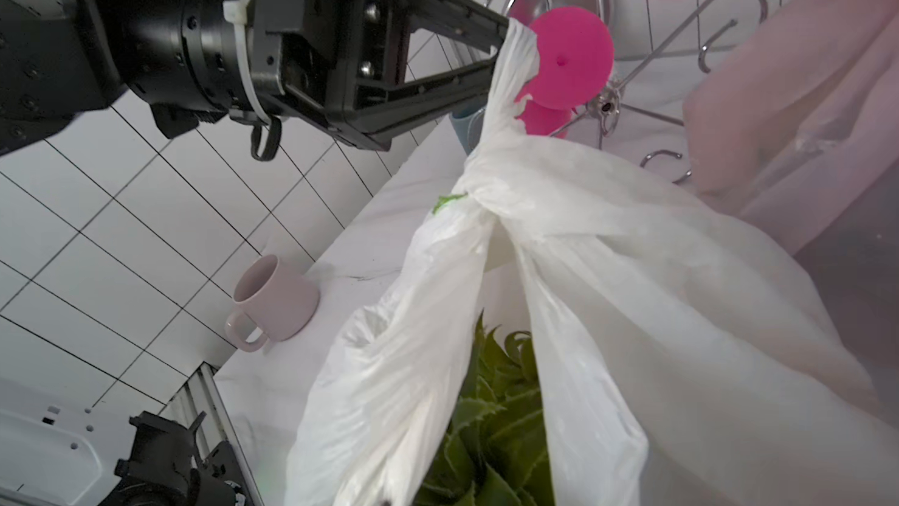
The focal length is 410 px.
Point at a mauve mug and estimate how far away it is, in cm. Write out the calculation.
Position in the image: (274, 302)
Edge pixels: (234, 289), (305, 326)
Apparent span = √((305 − 234)² + (326 − 289)²) = 80 px
Actual span ≈ 12.0 cm
Depth = focal length × actual span ÷ apparent span = 410 × 12.0 ÷ 80 = 61.5 cm
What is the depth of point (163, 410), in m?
0.67
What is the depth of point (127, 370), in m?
0.63
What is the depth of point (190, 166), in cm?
60.0
